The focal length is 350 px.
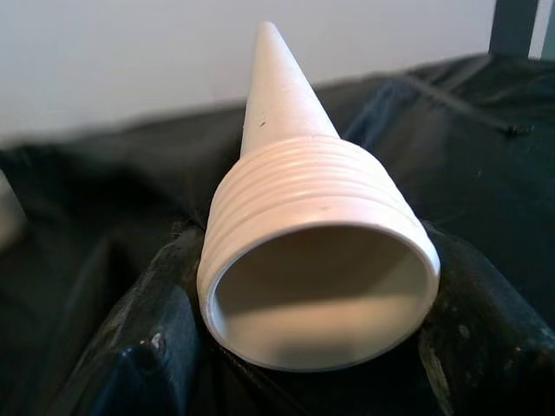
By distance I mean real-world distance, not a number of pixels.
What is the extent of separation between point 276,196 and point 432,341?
4.3cm

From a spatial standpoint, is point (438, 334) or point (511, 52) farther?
point (511, 52)

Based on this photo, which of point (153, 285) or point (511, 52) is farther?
point (511, 52)

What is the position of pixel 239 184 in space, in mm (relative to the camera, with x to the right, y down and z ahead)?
(-7, -4, 70)

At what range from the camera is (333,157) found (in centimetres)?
6.7

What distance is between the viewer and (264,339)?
2.94 inches

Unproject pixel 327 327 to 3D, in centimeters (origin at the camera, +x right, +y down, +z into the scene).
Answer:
(1.1, 2.8, 7.7)

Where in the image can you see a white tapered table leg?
[312, 234]

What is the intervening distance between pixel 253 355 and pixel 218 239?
0.026 m

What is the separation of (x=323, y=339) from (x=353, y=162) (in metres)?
0.039

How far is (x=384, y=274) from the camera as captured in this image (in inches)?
3.00

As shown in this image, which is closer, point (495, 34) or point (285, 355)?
point (285, 355)

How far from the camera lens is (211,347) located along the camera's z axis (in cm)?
7.2

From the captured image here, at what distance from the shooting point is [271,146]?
2.83 inches

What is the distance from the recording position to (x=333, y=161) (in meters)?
0.066

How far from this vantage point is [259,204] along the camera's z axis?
6.1cm

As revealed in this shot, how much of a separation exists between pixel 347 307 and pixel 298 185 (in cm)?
3.4

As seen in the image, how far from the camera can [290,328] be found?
77 millimetres
